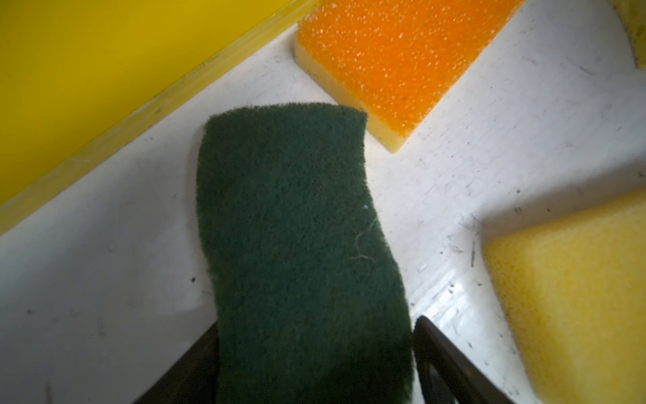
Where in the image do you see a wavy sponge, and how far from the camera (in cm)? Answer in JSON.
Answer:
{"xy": [300, 244], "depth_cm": 8.9}

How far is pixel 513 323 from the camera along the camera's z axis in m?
0.100

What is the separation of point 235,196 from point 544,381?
0.471 feet

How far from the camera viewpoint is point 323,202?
0.094 meters

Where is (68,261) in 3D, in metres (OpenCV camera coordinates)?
(-0.111, 0.026, 0.100)

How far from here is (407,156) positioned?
0.374 feet

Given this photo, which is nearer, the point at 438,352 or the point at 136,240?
the point at 438,352

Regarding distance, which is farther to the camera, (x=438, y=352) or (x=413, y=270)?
(x=413, y=270)

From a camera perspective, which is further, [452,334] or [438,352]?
[452,334]

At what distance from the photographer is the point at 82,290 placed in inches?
3.86

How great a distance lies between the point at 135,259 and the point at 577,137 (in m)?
0.226

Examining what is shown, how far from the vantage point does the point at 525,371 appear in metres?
0.100

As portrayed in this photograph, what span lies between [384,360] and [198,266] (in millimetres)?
85

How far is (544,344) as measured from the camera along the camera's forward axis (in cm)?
8.7

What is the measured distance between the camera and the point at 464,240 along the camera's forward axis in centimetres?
10.8

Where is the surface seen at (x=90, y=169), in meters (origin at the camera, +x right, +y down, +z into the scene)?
(-0.108, -0.012, 0.105)

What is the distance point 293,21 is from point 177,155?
0.089m

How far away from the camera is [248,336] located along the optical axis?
8.1cm
